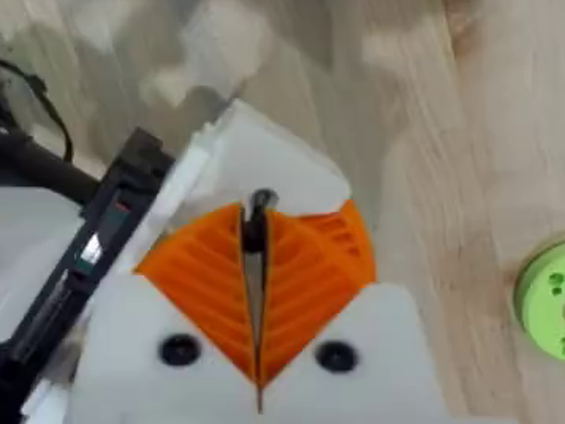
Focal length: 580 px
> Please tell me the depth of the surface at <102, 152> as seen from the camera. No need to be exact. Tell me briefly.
About 39 cm.
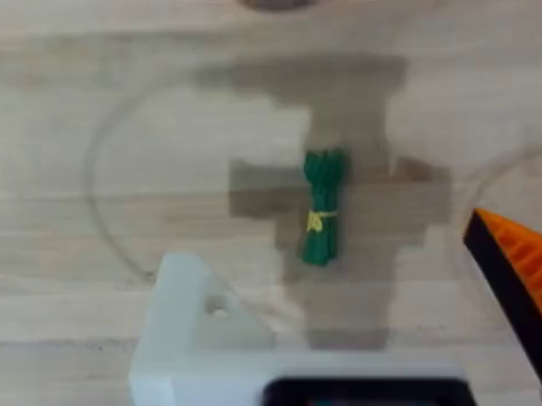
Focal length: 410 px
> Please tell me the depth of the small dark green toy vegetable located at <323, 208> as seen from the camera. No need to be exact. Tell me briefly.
About 33 cm.
